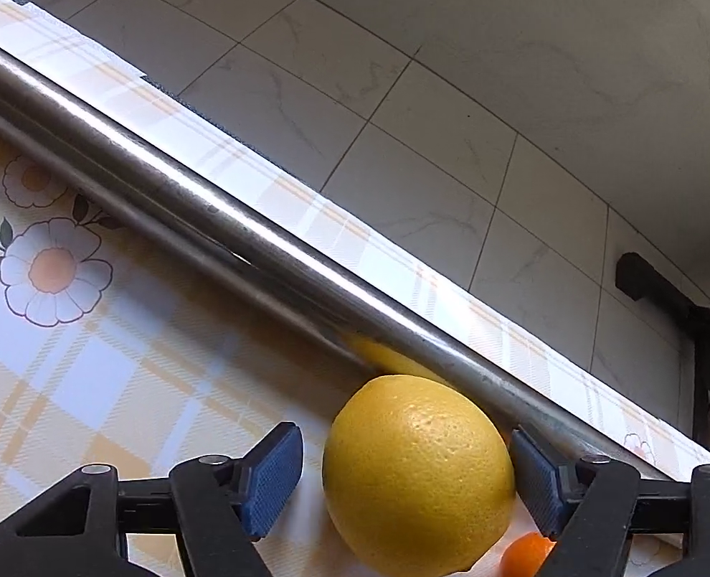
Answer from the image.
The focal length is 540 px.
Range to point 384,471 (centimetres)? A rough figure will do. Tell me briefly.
The depth of point 384,471 is 12 centimetres.
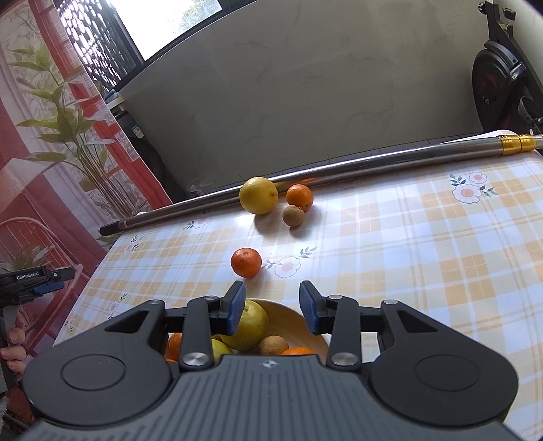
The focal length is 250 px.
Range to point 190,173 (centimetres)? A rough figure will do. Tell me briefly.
The depth of point 190,173 is 171 centimetres.
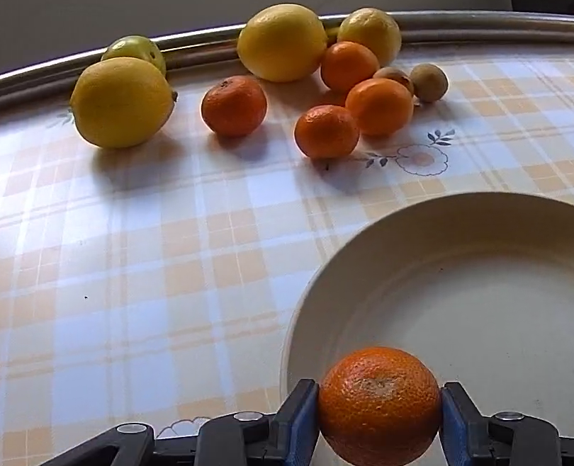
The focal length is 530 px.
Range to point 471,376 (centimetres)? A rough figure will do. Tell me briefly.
The depth of point 471,376 is 20 centimetres.
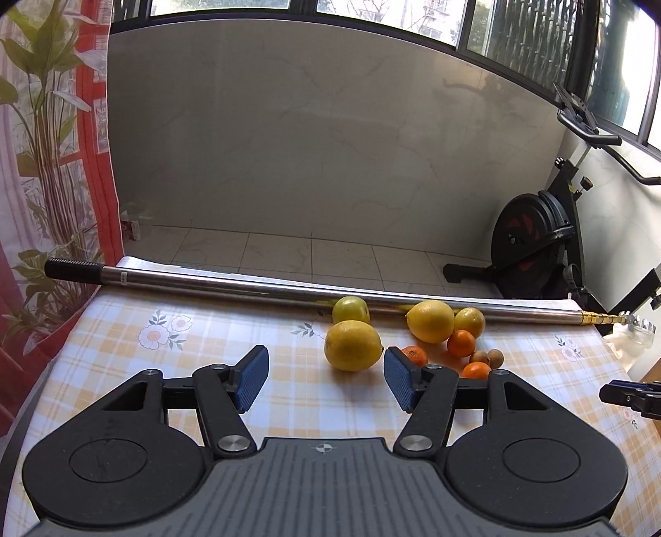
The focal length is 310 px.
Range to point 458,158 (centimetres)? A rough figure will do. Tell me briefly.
The depth of point 458,158 is 124 centimetres.
